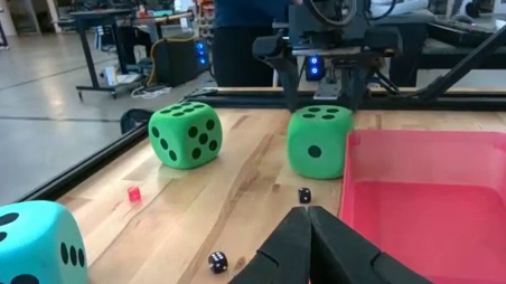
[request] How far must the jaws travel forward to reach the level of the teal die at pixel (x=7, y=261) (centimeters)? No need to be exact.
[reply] 11cm
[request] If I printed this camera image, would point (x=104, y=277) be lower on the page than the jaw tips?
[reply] yes
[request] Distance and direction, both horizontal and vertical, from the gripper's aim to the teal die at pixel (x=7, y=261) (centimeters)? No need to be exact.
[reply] left: 19cm and down: 9cm
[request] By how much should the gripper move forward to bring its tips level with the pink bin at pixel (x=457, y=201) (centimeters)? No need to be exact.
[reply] 27cm
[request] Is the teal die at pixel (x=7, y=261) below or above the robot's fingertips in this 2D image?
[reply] below
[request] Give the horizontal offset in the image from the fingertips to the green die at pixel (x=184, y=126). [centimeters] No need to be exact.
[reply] left: 14cm
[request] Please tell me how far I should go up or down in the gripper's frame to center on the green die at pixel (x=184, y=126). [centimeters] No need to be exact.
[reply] down: 8cm
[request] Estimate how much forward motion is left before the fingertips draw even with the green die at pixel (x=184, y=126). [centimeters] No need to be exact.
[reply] 39cm
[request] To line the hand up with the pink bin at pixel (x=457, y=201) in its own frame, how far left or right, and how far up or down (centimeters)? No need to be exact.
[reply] right: 20cm and down: 13cm
